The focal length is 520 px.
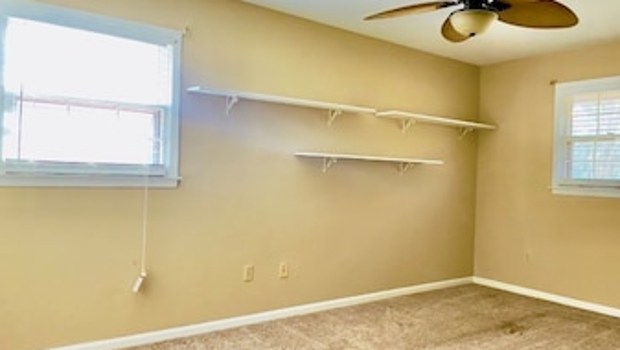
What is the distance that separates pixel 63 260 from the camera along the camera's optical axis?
3244 millimetres

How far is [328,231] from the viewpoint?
4383 millimetres

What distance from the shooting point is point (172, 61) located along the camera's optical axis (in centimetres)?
359

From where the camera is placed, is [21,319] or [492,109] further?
[492,109]

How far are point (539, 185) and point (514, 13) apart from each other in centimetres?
264

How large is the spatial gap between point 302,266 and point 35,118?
7.01 ft

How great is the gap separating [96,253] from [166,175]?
2.11ft

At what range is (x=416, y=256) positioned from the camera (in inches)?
197

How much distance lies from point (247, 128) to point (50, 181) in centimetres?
134

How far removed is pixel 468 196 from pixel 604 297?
165cm

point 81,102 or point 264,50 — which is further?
point 264,50

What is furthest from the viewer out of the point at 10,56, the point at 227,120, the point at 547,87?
the point at 547,87

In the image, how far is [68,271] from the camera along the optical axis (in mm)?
3260

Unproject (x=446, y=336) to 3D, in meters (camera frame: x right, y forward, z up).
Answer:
(0.99, 3.65, -1.17)

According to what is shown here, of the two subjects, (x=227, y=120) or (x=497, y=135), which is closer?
(x=227, y=120)

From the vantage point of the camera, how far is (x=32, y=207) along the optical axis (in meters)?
3.16

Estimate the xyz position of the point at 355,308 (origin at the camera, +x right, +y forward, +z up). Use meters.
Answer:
(0.41, 4.39, -1.14)

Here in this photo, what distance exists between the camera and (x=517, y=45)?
4566 millimetres

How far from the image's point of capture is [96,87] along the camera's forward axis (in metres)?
3.34

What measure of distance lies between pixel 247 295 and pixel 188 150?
1.17m

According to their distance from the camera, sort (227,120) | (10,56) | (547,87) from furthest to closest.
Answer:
(547,87) > (227,120) > (10,56)

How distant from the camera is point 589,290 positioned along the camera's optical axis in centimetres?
440

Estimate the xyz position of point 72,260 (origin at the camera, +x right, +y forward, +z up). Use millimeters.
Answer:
(-1415, 3271, -519)
